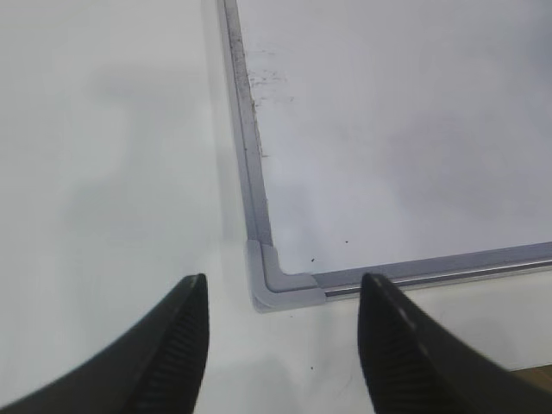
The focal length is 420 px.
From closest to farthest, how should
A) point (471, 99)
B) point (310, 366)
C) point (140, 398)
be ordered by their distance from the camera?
point (140, 398), point (310, 366), point (471, 99)

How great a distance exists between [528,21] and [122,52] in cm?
35.8

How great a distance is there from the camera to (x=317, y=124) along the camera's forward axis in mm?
335

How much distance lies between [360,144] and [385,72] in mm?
75

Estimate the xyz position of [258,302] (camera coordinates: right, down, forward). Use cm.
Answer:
(-1.2, 7.3, 28.1)

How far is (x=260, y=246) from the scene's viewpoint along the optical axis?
0.294m

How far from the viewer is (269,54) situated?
362 mm

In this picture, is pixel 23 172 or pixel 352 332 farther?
pixel 23 172

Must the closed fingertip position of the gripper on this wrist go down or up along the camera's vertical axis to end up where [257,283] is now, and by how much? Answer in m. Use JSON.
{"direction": "down", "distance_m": 0.028}

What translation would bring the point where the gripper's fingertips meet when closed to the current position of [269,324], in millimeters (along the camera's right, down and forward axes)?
(-7, 54, 157)

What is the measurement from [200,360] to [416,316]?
55 millimetres

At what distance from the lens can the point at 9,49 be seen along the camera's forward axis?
367 millimetres

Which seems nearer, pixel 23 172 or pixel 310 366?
pixel 310 366

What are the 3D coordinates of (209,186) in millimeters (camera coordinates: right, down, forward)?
(-50, -5, 317)

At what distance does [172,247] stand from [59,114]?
0.488 ft

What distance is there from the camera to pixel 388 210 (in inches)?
12.04

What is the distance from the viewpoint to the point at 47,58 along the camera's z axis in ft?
1.192

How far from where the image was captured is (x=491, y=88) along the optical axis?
0.351 meters

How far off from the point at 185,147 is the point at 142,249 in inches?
3.36

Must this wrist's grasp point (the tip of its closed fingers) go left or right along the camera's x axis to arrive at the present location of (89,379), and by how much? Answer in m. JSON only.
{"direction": "left", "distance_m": 0.033}

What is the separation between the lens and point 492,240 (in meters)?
0.298

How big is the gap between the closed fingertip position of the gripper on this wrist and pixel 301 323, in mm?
167

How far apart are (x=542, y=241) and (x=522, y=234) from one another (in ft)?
0.045

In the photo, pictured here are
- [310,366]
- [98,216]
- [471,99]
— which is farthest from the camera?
[471,99]

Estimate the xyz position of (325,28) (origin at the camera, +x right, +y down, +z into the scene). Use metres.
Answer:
(0.044, -0.145, 0.375)

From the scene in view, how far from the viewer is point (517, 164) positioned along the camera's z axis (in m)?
0.323
